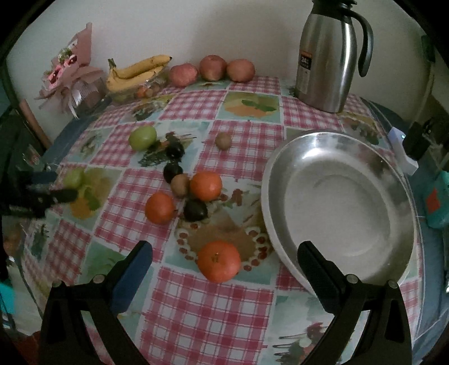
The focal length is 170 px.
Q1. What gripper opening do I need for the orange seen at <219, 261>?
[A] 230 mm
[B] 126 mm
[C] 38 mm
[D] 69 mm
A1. C

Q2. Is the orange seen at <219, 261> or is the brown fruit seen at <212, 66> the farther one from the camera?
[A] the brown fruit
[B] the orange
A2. A

